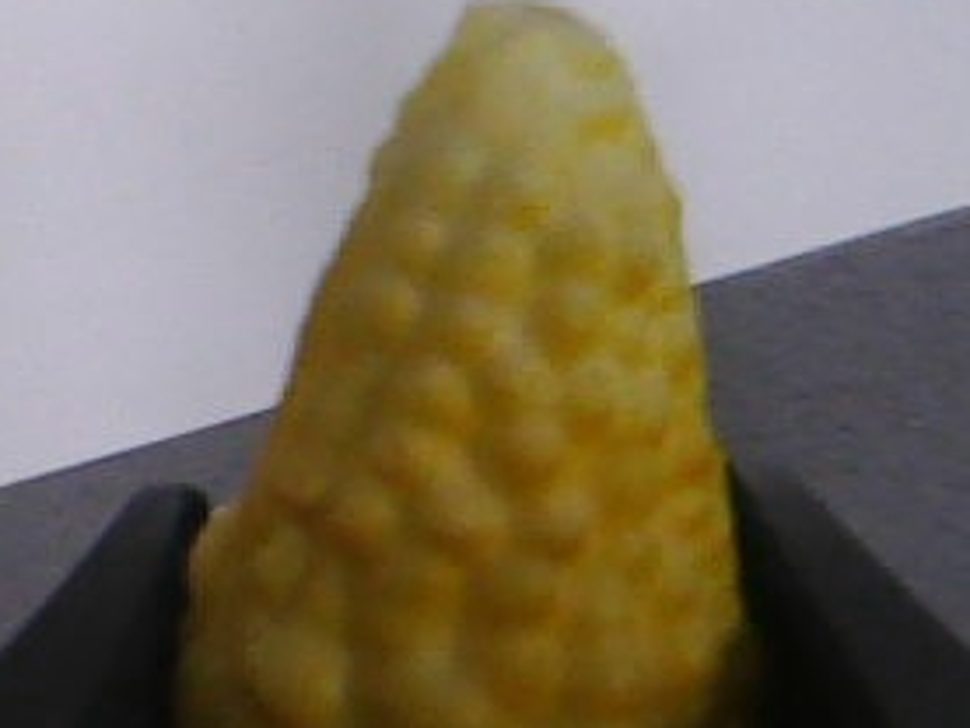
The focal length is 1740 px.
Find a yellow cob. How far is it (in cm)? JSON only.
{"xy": [467, 642], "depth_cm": 9.1}
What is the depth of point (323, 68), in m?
0.522
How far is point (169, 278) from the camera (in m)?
0.574
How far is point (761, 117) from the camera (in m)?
0.576
